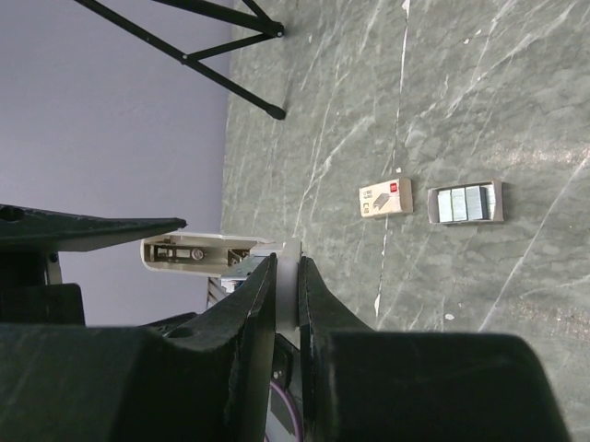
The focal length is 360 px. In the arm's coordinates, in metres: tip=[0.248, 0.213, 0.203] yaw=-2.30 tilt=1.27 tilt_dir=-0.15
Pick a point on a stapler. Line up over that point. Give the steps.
Stapler: pixel (198, 250)
Where the gripper would land: (543, 253)
Gap right in the picture ≈ -0.112 m
Gap up in the picture ≈ 0.002 m
Picture right, in the arm's axes = (cos(yaw), sin(yaw)) = (cos(-2.30), sin(-2.30)) = (-0.666, -0.746)
Picture up, in the arm's axes = (-sin(yaw), cos(yaw)) = (0.746, -0.666)
Move = gap right × picture right + gap up × picture up = -0.112 × (-0.666, -0.746) + 0.002 × (0.746, -0.666) = (0.076, 0.082) m
New position = tip + move = (0.248, 0.213) + (0.076, 0.082) = (0.324, 0.295) m
Length of the move = √(0.076² + 0.082²) = 0.112 m
Lined up to begin with (within 0.02 m)? 0.112 ≥ 0.02, so no
